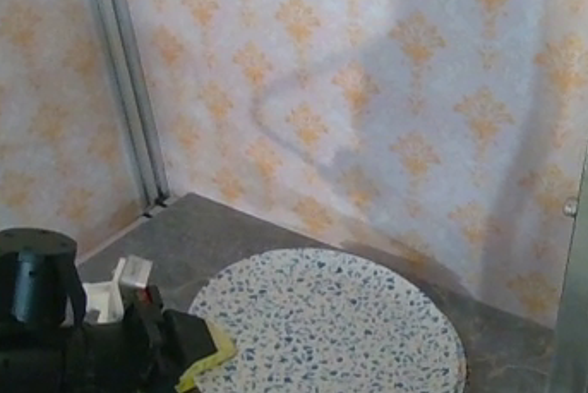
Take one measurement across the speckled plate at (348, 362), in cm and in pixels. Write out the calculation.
True size: about 21.0 cm
Edge pixels: (239, 353), (463, 353)
Apparent size = 463 - 239 = 224 px
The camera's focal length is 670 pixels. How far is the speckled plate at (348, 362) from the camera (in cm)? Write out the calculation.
Depth = focal length * true size / apparent size = 670 * 21.0 / 224 = 62.8 cm
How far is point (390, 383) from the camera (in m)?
0.603
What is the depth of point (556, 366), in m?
0.309
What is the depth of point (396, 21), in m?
0.632
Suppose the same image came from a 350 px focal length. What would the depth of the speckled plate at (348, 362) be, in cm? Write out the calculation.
Depth = focal length * true size / apparent size = 350 * 21.0 / 224 = 32.8 cm
